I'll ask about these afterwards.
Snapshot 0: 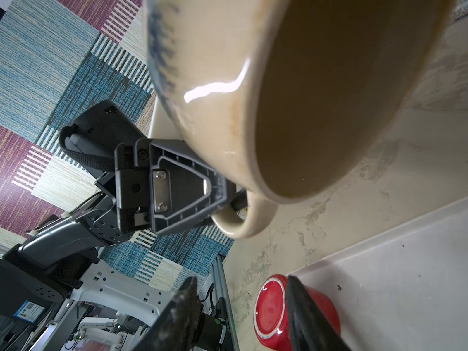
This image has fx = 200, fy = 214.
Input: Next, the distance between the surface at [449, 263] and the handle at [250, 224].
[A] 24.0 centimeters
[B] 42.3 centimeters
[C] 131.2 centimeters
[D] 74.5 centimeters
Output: [A]
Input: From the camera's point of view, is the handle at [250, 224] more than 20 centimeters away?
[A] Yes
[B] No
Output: [B]
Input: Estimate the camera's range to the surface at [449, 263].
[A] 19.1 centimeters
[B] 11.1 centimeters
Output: [A]
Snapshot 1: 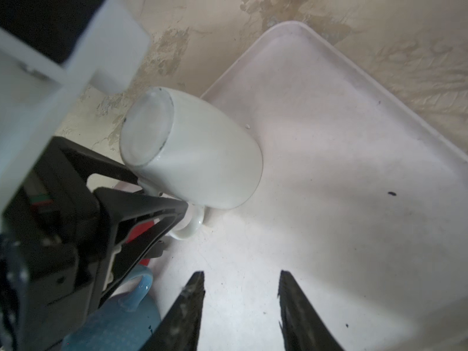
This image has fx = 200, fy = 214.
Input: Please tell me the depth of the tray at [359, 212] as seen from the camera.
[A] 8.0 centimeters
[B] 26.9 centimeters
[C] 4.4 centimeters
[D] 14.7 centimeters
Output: [D]
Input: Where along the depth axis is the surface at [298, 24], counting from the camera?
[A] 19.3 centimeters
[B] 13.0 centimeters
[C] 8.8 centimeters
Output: [A]
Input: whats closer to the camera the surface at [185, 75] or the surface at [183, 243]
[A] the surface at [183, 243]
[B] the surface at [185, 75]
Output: [A]
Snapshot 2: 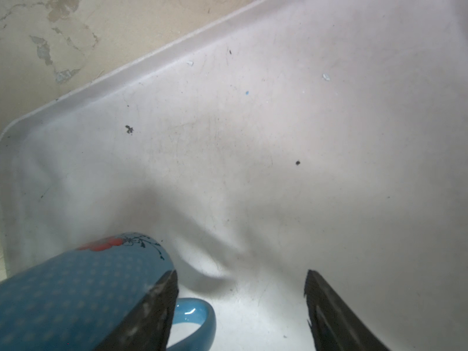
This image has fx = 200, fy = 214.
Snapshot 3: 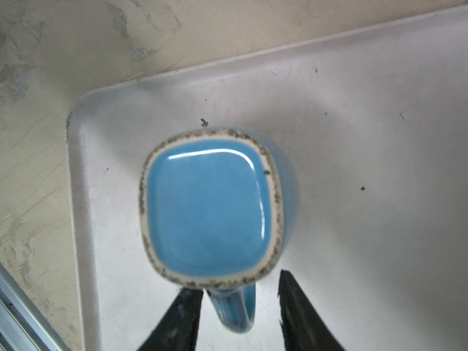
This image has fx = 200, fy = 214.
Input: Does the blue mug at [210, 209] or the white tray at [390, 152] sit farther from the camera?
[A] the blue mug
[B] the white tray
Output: [B]
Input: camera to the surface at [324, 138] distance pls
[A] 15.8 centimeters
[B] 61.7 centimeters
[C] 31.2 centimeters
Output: [A]
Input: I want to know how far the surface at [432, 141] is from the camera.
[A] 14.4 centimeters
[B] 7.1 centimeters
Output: [A]
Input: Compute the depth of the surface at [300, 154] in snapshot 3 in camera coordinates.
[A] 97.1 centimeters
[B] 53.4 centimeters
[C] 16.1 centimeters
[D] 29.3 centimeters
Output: [C]
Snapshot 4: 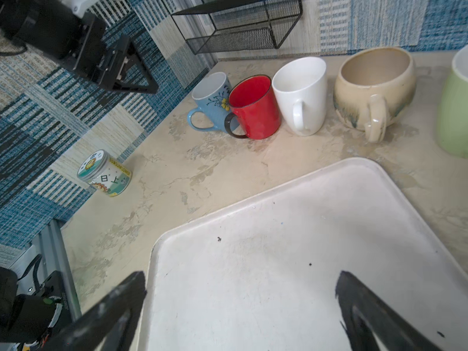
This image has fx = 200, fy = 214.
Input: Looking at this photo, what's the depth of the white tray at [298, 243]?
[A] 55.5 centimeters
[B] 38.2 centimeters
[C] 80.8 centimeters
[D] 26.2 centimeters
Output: [D]
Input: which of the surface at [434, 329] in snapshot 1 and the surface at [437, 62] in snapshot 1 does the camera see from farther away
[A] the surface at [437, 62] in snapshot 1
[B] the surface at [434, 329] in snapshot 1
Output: [A]
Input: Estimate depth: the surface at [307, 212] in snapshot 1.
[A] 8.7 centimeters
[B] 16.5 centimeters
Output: [B]
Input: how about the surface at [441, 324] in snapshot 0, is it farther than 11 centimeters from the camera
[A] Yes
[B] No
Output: [A]
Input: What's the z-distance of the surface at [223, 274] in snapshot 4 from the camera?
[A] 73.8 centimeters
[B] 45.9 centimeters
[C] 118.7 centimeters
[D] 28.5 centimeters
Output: [D]
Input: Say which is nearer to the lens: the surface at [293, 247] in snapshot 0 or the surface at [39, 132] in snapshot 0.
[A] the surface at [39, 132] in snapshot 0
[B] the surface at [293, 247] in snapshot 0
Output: [B]
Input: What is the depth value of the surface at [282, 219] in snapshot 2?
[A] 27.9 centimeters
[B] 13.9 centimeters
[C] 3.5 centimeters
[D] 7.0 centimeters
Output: [B]
